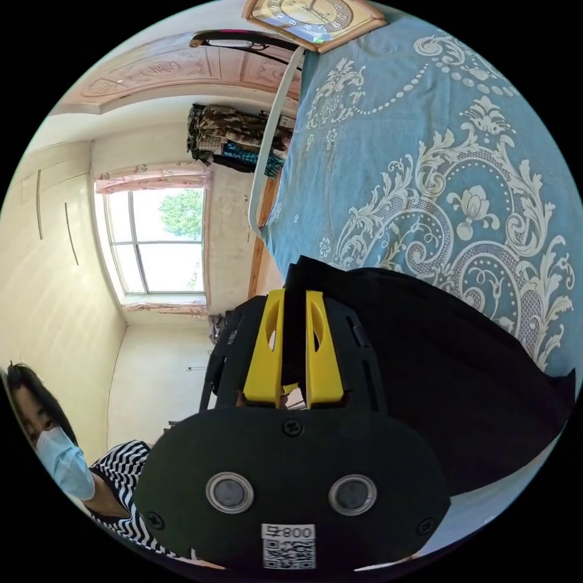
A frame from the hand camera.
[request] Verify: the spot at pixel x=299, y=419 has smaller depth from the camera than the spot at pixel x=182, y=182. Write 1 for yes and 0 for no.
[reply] 1
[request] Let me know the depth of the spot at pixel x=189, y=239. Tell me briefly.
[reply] Roughly 2.61 meters from the viewpoint.
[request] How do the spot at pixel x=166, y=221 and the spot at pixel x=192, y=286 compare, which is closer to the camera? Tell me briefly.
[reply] The spot at pixel x=166, y=221 is nearer the lens.
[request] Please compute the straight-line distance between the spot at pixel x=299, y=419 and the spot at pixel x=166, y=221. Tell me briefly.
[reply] About 3.34 meters apart.
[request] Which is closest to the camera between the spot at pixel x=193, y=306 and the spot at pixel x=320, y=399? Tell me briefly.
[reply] Looks like the spot at pixel x=320, y=399.
